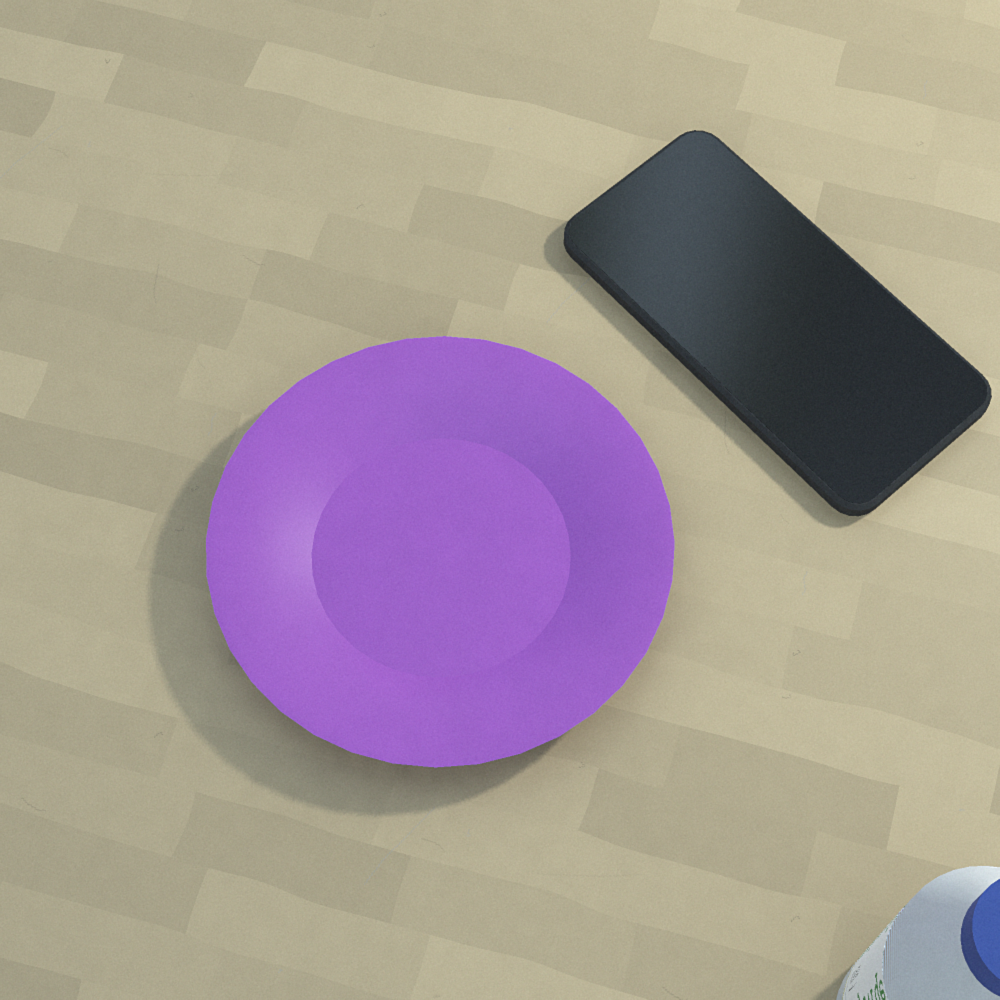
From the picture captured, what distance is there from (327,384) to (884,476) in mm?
198

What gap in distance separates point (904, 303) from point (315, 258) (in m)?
0.219

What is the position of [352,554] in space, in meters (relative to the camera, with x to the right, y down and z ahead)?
(-0.051, 0.019, 0.662)

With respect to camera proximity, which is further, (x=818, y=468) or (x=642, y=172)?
(x=642, y=172)

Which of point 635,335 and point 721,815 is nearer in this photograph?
point 721,815

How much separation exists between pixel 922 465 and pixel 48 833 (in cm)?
32.3

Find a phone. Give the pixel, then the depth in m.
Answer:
(778,321), 0.697 m

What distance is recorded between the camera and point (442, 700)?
635 millimetres

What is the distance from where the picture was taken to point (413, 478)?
67.4 centimetres

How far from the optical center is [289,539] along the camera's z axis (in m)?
0.660

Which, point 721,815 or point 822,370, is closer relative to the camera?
point 721,815

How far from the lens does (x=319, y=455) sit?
67.2 cm

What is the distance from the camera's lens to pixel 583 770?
0.635m

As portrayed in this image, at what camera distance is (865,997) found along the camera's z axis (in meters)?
0.551

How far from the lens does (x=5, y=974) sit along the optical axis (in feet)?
1.988

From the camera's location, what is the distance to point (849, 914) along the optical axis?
615 mm

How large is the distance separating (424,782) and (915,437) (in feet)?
0.692

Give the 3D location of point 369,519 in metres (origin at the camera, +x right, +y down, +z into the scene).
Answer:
(-0.045, 0.007, 0.668)
